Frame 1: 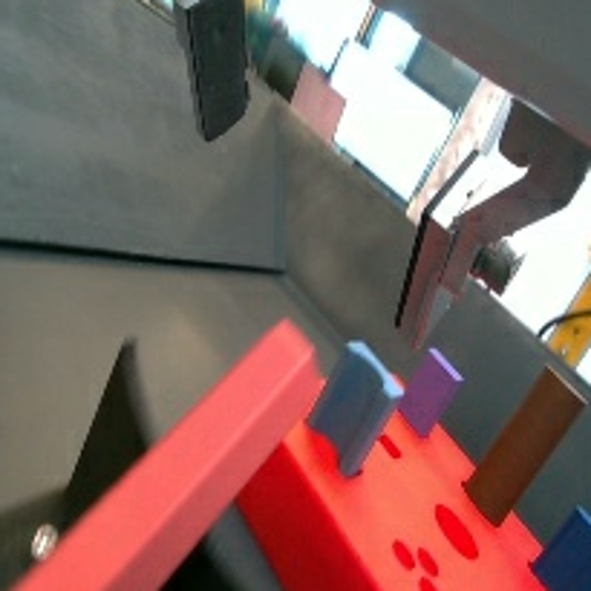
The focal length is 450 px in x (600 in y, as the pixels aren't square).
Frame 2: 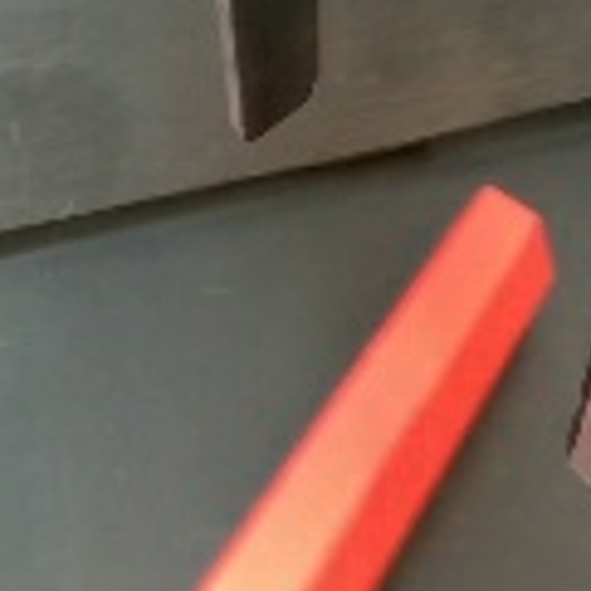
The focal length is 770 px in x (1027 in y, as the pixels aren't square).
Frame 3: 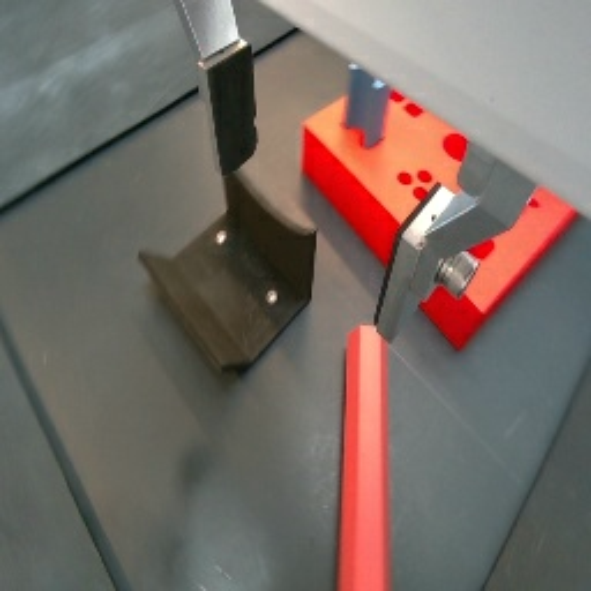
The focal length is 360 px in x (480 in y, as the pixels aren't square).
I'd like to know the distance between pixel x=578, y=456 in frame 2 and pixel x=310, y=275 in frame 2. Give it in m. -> 0.135 m
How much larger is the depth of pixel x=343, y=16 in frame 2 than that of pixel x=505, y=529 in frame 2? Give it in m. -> 0.067 m
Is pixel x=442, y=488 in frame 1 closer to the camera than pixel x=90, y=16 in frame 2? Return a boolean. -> False
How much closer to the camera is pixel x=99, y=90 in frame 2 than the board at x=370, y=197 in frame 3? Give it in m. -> 0.083 m
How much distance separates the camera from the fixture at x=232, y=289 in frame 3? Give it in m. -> 0.342 m
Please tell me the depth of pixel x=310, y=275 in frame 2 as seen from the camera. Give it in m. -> 0.253 m
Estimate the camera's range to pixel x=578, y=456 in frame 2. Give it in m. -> 0.128 m
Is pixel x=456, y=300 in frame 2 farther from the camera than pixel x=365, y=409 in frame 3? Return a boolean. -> False
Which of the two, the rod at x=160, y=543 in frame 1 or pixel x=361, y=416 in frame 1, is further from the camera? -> Pixel x=361, y=416 in frame 1
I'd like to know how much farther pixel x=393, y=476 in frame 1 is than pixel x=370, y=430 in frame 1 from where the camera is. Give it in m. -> 0.043 m
